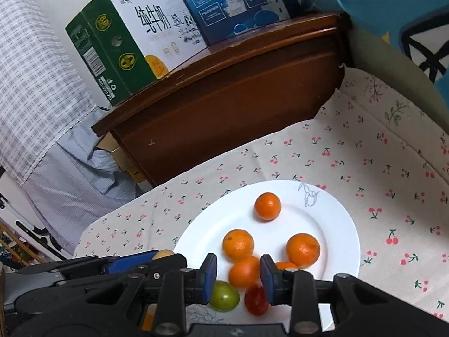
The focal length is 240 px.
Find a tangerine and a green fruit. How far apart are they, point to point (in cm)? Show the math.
Tangerine: pixel (303, 247), depth ≈ 19.1 cm
Green fruit: pixel (226, 296), depth ≈ 19.5 cm
Difference across the image ≈ 7.8 cm
Depth difference = 19.5 - 19.1 = 0.4 cm
Straight-line distance = √(difference across the image² + depth difference²) = √(7.8² + 0.4²) = 7.8 cm
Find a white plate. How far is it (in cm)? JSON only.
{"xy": [311, 210], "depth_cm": 23.9}
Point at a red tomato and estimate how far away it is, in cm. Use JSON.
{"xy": [256, 303], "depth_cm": 18.3}
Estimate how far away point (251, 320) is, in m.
0.189
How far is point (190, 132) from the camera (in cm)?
40.8
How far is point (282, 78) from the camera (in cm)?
33.0
